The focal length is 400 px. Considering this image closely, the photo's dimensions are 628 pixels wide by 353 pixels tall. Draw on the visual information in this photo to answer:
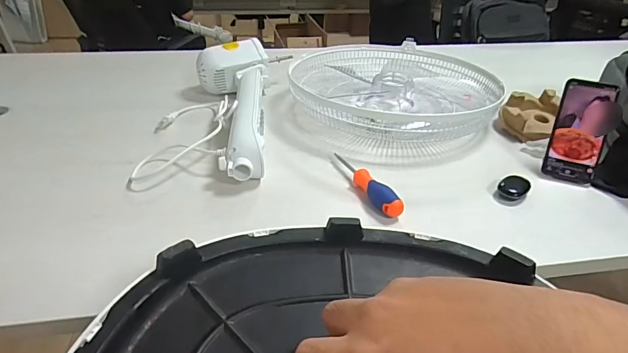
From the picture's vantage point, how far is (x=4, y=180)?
0.630 meters

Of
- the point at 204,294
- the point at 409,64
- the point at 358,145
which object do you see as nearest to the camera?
the point at 204,294

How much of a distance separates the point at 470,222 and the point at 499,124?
0.323 meters

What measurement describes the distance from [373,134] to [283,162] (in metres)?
0.240

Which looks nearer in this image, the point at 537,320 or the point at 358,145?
the point at 537,320

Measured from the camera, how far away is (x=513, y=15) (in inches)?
54.85

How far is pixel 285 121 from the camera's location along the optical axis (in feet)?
2.771

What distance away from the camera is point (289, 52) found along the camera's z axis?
1.014 metres

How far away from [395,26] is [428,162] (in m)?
1.707

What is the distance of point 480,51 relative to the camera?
1355 mm

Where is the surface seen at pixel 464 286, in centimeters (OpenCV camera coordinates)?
(7.6, 5.5, 20.4)

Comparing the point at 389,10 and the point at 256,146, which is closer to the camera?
the point at 256,146

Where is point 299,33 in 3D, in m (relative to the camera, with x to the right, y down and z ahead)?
(-0.086, -0.874, 2.458)

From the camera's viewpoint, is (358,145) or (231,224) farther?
(358,145)

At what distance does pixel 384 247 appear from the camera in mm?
387

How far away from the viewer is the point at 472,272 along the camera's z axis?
1.180 ft

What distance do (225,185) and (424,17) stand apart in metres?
1.862

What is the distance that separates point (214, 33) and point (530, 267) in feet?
7.919

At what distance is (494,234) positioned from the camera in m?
0.593

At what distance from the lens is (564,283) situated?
54.3 cm

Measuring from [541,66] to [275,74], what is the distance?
0.787 metres

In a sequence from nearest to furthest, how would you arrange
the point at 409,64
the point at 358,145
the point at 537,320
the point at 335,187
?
1. the point at 537,320
2. the point at 335,187
3. the point at 358,145
4. the point at 409,64

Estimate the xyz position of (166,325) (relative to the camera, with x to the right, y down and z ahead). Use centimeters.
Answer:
(-11.2, 11.3, 30.6)
